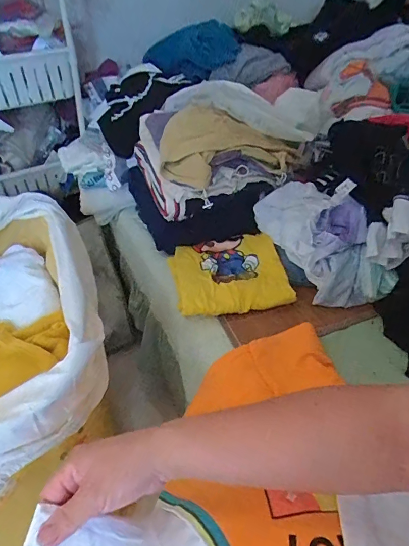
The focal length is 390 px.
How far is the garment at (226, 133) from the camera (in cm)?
75.9
